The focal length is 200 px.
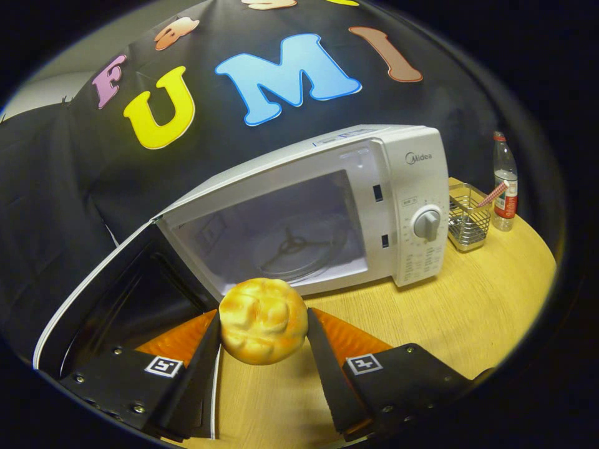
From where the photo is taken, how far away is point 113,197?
55.8 cm

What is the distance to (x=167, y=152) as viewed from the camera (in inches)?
20.21

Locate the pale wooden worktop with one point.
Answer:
(472, 312)

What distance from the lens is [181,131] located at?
1.595 feet

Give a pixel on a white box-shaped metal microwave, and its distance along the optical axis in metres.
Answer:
(409,181), 0.177 metres

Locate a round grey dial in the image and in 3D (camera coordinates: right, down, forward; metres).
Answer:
(427, 225), at (0.148, -0.001, 0.200)

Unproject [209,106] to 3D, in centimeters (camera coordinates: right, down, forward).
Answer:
(-23.9, -39.9, 45.4)

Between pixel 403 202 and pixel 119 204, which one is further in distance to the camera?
pixel 119 204

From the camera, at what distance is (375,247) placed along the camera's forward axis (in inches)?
9.84

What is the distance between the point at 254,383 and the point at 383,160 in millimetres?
336

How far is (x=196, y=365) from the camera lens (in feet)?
0.197

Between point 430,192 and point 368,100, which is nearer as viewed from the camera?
point 430,192

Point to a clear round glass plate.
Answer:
[297,249]

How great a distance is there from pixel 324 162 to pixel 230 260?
0.278 meters

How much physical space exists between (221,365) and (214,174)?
1.832 feet

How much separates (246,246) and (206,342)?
35.9cm

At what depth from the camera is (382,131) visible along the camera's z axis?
7.23 inches

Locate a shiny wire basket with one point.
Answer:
(466, 221)

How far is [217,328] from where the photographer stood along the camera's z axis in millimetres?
105

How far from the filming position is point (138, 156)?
0.506 m

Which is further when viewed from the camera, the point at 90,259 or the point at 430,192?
the point at 90,259

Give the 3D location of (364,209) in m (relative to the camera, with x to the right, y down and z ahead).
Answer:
(0.072, -0.019, 0.219)

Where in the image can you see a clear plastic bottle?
[505, 181]
